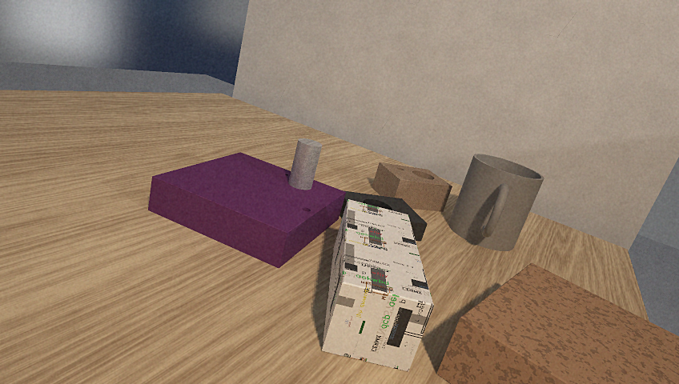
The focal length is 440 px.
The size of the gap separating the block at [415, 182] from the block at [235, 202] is 4 inches.
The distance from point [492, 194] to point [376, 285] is 11 inches.
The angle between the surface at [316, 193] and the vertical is 90 deg.
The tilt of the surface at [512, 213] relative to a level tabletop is 90 deg.
